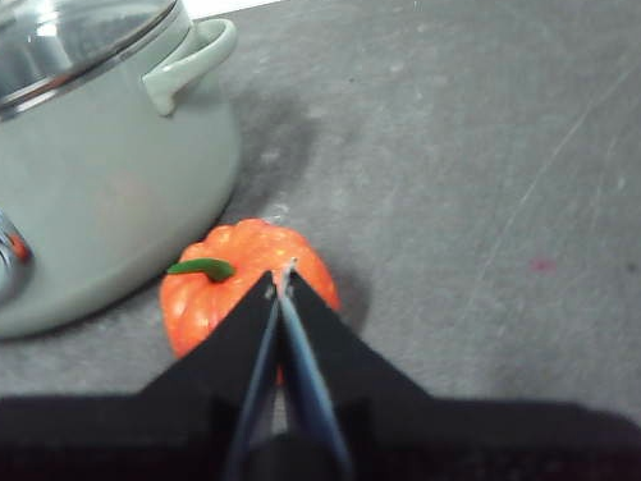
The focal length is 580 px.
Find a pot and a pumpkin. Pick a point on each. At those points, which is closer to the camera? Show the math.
Pot: pixel (53, 201), depth ≈ 28.6 cm
Pumpkin: pixel (230, 289), depth ≈ 25.0 cm
Comparison: 25.0 < 28.6
Closer: pumpkin
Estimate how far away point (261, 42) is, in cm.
66.7
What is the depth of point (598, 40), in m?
0.442
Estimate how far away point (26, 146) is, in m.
0.273
